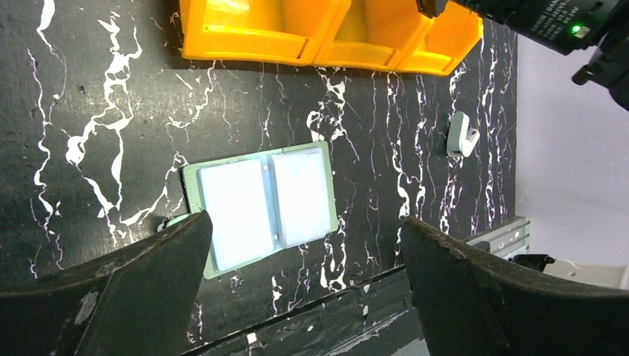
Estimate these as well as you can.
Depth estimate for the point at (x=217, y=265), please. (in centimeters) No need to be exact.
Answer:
29
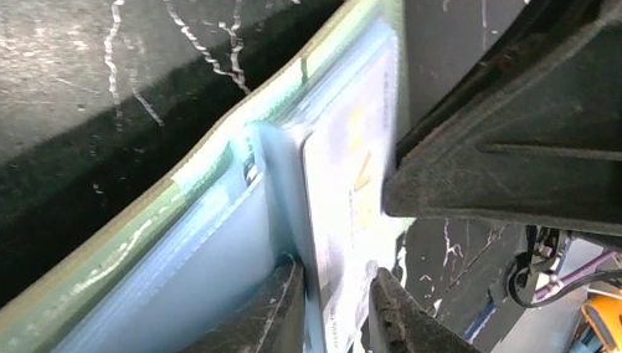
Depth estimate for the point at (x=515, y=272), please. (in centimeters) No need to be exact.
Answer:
38
